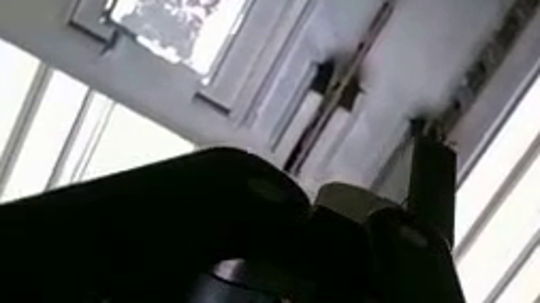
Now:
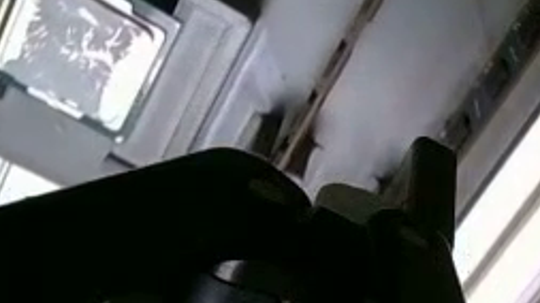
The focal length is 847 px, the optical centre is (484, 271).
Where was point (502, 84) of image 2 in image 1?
[512, 36]
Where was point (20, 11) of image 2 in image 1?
out of view
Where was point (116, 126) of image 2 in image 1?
[204, 70]
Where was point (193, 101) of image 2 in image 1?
[264, 51]
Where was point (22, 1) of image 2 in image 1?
out of view
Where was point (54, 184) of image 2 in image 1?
[149, 120]
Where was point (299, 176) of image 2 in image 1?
[347, 116]
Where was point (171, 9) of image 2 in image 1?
out of view
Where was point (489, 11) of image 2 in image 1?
out of view
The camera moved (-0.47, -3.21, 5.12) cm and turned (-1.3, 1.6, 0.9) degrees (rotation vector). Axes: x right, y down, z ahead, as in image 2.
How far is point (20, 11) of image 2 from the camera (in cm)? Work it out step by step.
Match in image 1: out of view, so can't triangulate
Estimated depth ~ 19.6 cm
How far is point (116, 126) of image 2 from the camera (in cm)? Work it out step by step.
Match in image 1: (204, 70)
Lens distortion: small
Corrected for the turn = (204, 70) rotated by (1.3, -1.6, -0.9) degrees = (173, 52)
Shift in y = 52 - 126 = -74 px
Pixels from centre = 52 - 271 = -219 px
Depth = (focal length * move down - pixels from centre * move ahead) / shift = (847 * (-3.21) - (-219) * 5.12) / (-74) = (-2718.87 - (-1121.28)) / (-74) = -1597.59 / (-74) = 21.6 cm
